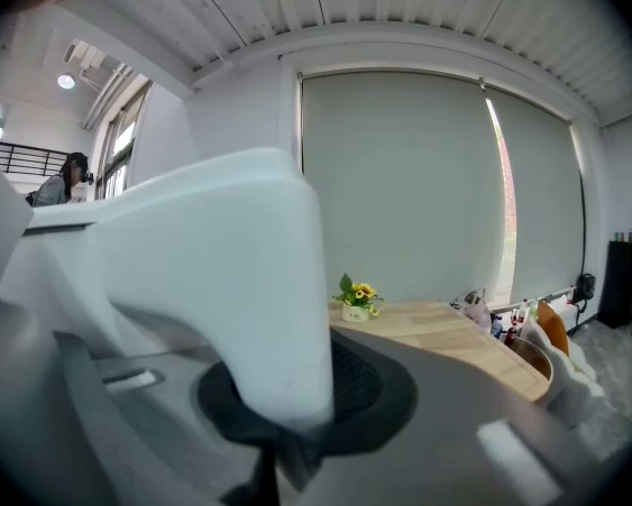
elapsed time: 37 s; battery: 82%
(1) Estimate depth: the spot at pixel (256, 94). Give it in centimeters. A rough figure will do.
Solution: 101 centimetres
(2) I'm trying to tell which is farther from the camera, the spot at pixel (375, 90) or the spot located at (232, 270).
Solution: The spot at pixel (375, 90)
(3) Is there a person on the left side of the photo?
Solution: Yes, there is.
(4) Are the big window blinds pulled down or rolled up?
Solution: The big window blinds are pulled down.
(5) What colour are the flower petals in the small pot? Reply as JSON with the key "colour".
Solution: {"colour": "yellow"}
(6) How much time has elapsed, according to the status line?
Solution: The elapsed time is 37 s.
